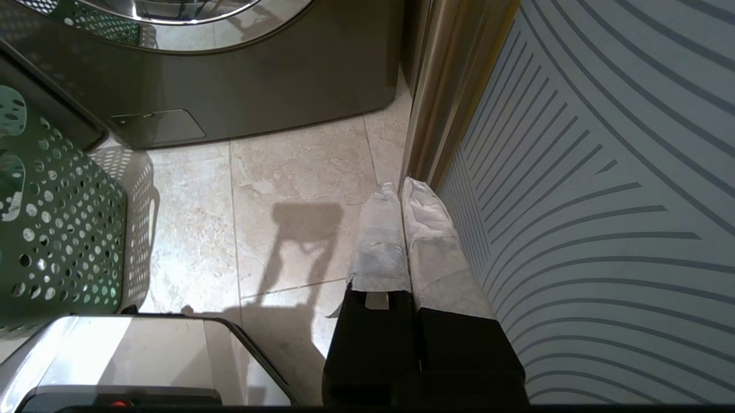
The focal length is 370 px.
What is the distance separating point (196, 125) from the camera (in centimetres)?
85.8

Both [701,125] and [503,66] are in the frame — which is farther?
[503,66]

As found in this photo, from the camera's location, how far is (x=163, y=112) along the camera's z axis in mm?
798

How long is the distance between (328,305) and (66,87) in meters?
0.67

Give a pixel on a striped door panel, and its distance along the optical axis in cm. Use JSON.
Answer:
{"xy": [603, 201], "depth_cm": 19.1}

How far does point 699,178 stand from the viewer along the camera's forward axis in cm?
13.8

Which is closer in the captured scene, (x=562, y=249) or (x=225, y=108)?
(x=562, y=249)

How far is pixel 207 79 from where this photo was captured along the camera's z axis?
72.8 cm

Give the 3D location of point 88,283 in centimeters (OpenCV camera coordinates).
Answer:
(-53.3, 14.4, 69.0)

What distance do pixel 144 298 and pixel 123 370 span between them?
1.078 ft

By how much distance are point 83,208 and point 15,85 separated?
0.936 feet

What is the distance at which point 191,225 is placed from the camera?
86.4 centimetres

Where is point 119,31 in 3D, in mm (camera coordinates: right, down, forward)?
(-409, -287, 594)

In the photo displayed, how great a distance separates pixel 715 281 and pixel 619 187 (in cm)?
5.7

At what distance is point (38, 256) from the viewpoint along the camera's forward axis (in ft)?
1.91

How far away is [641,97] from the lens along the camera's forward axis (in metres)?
0.16

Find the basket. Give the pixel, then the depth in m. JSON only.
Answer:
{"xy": [58, 229], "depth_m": 0.632}

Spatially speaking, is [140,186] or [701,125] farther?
[140,186]

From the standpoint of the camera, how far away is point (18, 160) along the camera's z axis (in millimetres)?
572
